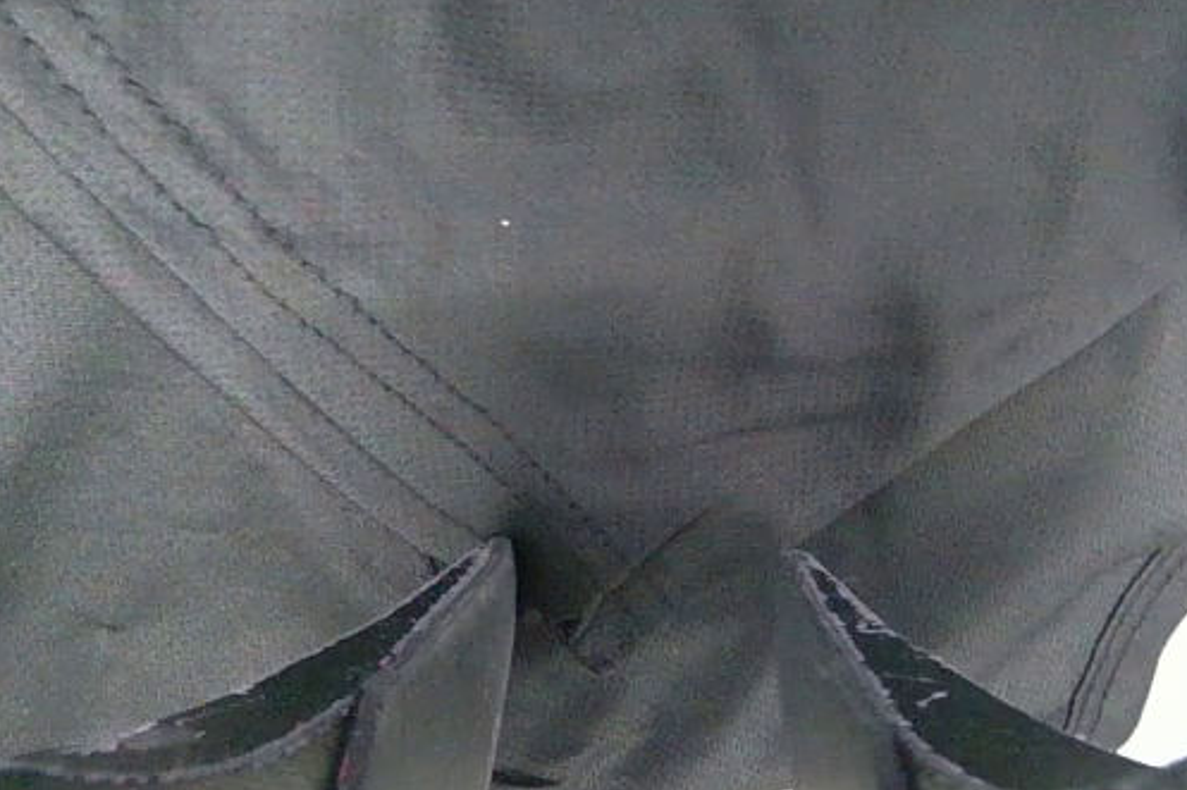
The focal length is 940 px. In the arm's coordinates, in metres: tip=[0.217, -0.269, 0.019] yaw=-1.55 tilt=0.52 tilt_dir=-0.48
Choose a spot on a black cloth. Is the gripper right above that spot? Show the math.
Black cloth: at (961, 237)
Spot straight below the gripper: (636, 554)
Gap right in the image: about 0.051 m
Gap up in the image: about 0.050 m
Image right, in the arm's axes = (cos(yaw), sin(yaw)) = (cos(-1.55), sin(-1.55)) = (0.021, -1.000)
Image up, in the arm's axes = (-sin(yaw), cos(yaw)) = (1.000, 0.021)
Move = gap right * image right + gap up * image up = 0.051 * (0.021, -1.000) + 0.050 * (1.000, 0.021) = (0.051, -0.050) m
Goal = tip + move = (0.217, -0.269) + (0.051, -0.050) = (0.268, -0.319) m
Length of the move = sqrt(0.051^2 + (-0.050)^2) = 0.071 m
Lined up (within 0.02 m)? 0.071 >= 0.02, so no
